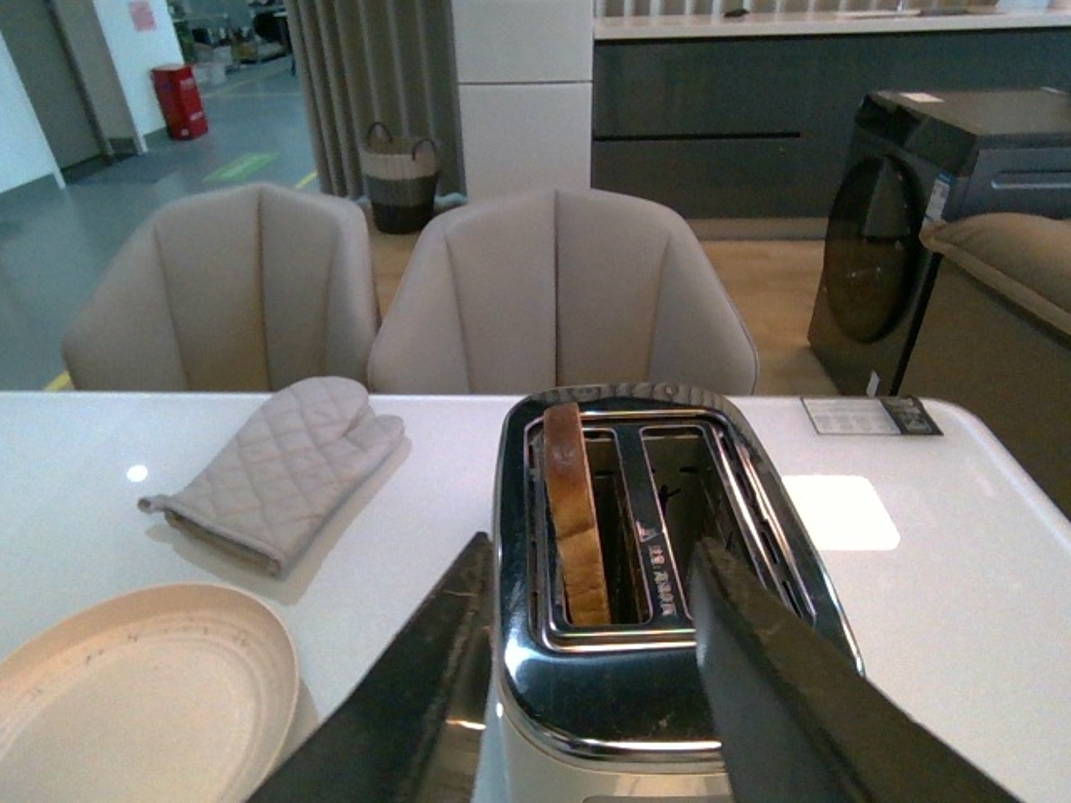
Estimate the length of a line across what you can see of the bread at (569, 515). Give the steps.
Physical size ≈ 2.0 cm
Edge pixels: (551, 519), (594, 512)
Size in pixels = √((594 - 551)² + (519 - 512)²) = 44 px
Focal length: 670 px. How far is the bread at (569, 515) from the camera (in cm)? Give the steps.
Depth = focal length · physical size / size in pixels = 670 · 2.0 / 44 = 30.5 cm
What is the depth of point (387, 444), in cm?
66.8
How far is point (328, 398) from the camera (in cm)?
72.8
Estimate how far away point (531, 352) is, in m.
0.951
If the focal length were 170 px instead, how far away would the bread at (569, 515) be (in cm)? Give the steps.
Depth = focal length · physical size / size in pixels = 170 · 2.0 / 44 = 7.7 cm
